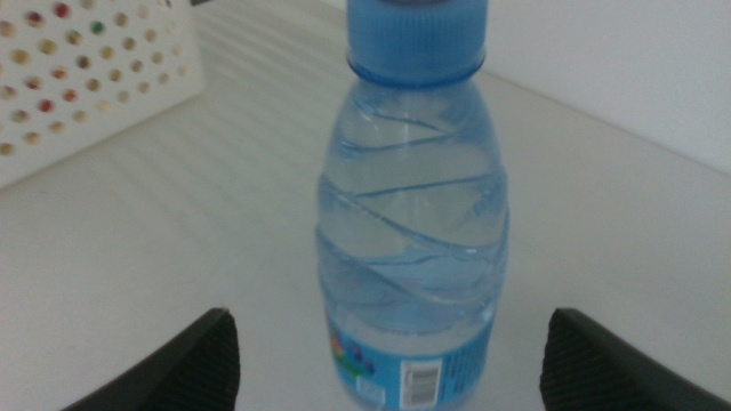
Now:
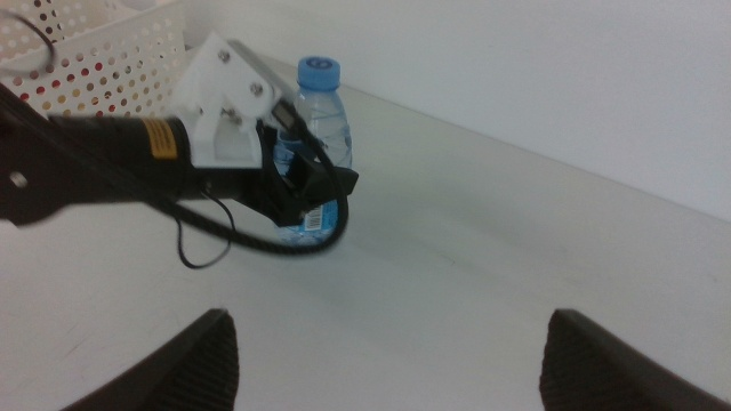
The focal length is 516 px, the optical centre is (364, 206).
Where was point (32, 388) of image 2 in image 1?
out of view
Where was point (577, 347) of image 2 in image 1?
on the gripper
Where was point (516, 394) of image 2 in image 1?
out of view
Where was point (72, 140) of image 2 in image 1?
moved
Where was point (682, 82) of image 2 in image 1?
out of view
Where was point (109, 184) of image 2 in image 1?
moved
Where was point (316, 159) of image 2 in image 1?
moved
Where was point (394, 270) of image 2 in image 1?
out of view
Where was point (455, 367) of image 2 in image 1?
out of view
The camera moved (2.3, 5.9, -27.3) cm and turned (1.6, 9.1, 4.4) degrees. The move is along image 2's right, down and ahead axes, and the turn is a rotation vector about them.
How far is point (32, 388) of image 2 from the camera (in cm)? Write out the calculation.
In image 1: out of view, so can't triangulate
Depth ≈ 37.7 cm
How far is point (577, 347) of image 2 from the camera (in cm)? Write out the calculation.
In image 1: it moves with the camera, so can't triangulate
Depth ≈ 10.2 cm
